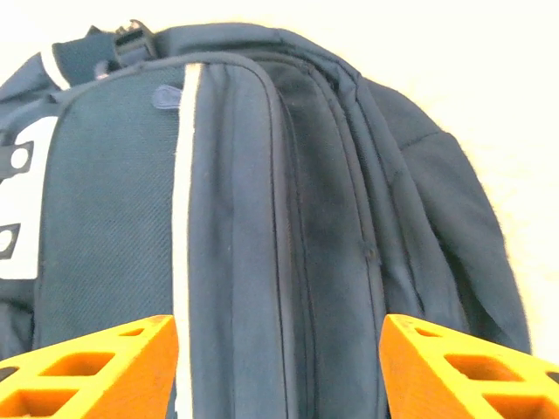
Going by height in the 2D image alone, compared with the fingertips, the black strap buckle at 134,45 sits higher.
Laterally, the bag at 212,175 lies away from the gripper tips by 3 centimetres left.
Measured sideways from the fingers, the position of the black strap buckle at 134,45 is 11 centimetres left.
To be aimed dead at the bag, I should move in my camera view up.
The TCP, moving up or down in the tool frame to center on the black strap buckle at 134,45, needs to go 7 centimetres up.
